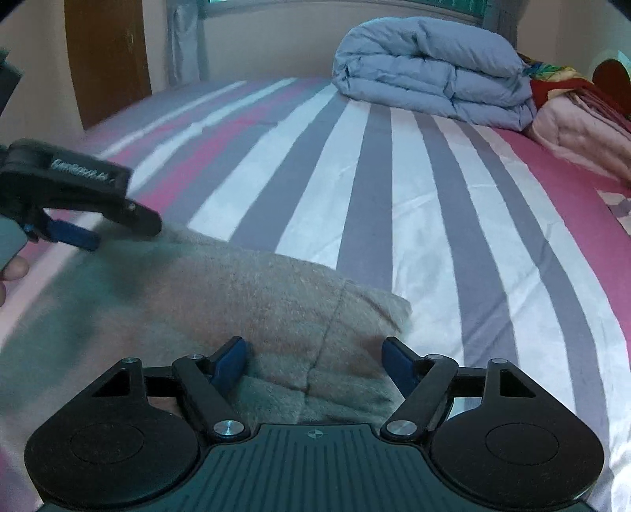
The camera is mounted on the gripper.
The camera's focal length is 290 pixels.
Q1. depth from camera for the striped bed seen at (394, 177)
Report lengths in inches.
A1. Approx. 13 inches.

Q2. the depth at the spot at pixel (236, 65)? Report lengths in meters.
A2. Approx. 1.34 meters.

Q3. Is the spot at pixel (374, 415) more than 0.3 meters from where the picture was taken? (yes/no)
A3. No.

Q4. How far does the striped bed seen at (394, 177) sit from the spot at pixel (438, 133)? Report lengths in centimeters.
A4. Approx. 25 centimeters.

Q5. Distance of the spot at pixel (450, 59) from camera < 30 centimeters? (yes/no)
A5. No.

